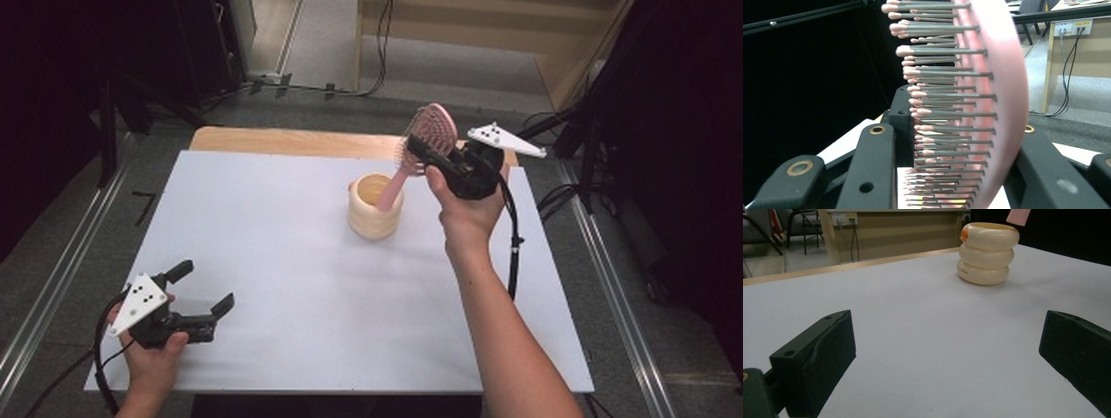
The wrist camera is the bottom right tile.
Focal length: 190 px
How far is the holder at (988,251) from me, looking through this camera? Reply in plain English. That's 324 millimetres.
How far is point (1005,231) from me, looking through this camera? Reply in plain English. That's 306 millimetres.
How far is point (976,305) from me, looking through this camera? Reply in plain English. That's 292 millimetres.
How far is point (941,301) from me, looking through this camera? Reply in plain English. That's 302 millimetres.
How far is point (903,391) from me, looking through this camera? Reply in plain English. That's 164 millimetres.
